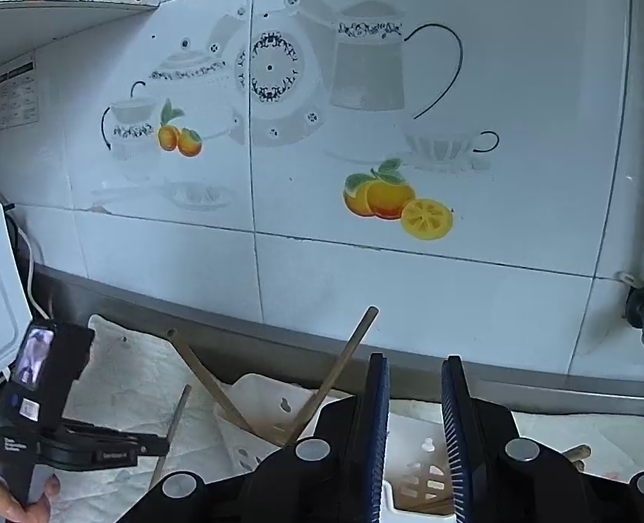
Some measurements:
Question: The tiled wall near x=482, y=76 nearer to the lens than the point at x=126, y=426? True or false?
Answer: True.

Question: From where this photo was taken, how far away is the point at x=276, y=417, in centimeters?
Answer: 36.6 cm.

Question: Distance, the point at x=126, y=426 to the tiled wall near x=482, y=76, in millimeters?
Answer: 542 mm.

